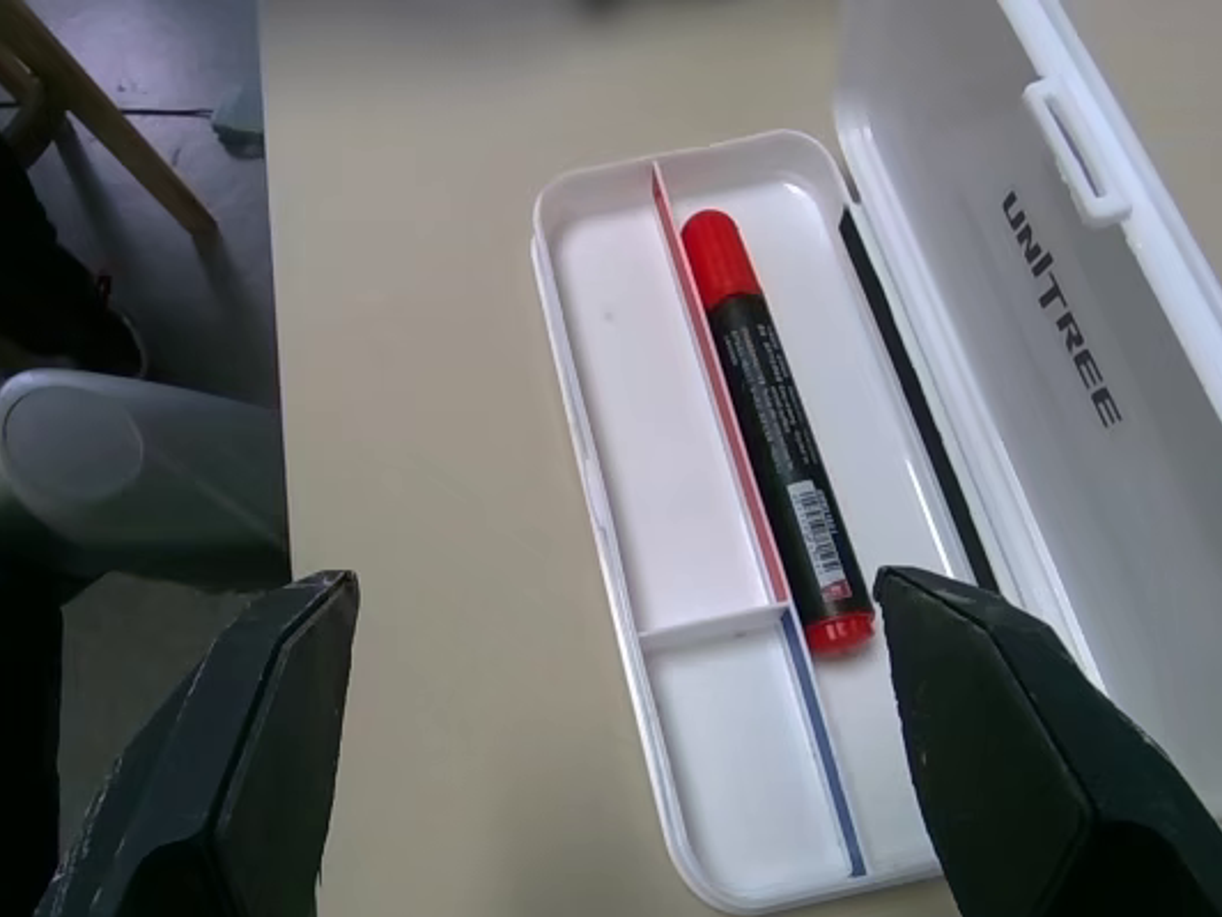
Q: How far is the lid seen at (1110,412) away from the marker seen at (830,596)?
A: roughly 67 mm
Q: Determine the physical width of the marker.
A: roughly 16 mm
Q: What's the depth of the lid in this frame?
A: roughly 163 mm
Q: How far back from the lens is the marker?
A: roughly 205 mm
